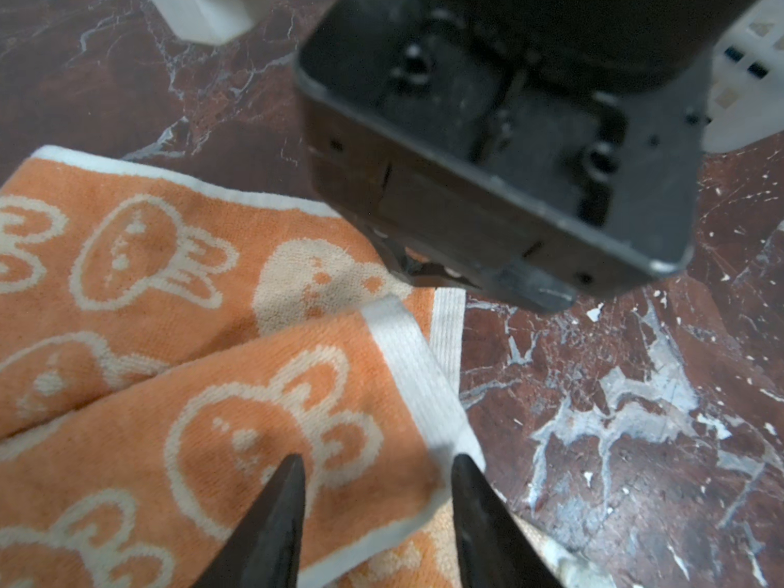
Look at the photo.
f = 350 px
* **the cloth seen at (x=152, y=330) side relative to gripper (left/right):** left
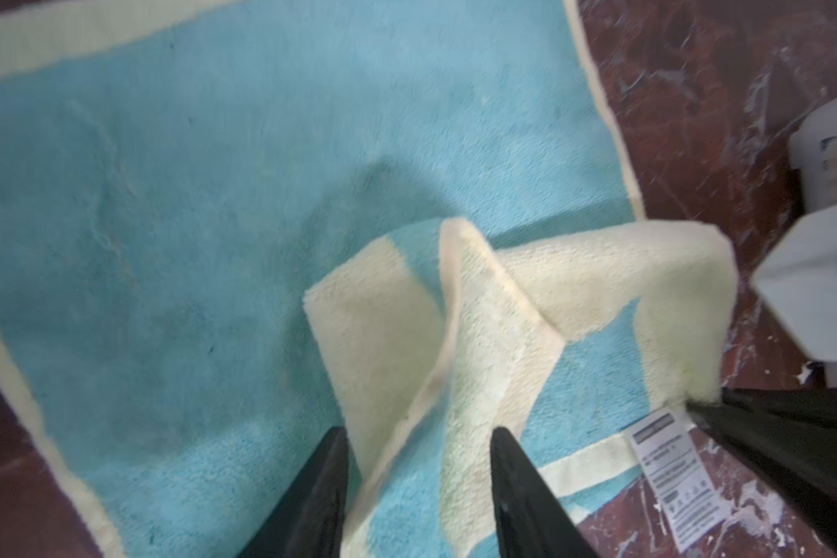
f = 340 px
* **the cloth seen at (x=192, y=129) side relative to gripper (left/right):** left
